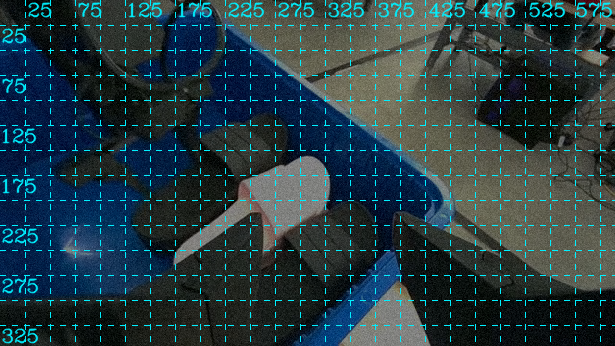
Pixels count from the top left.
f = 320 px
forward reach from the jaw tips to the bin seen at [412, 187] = 10.7 inches
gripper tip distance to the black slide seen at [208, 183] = 14.9 inches
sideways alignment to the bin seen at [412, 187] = Right by 4.9 inches
